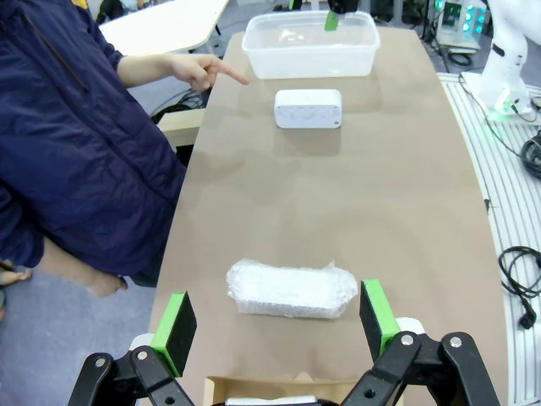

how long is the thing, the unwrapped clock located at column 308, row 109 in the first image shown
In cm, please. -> 13.4 cm
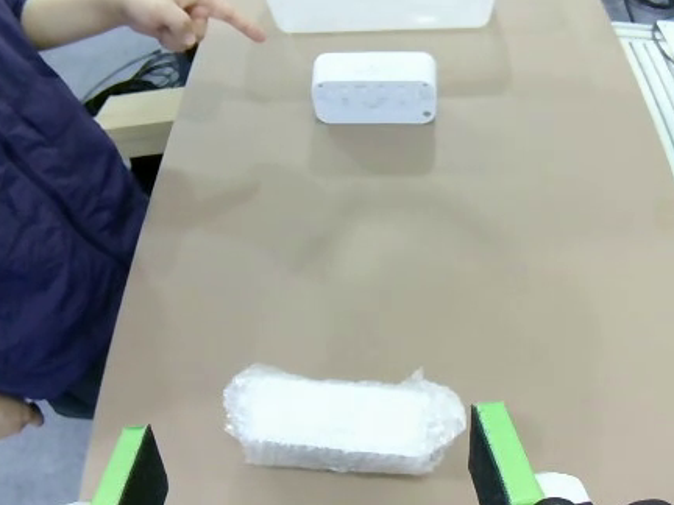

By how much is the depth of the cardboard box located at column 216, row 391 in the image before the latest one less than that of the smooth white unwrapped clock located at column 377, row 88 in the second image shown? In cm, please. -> 23.4 cm
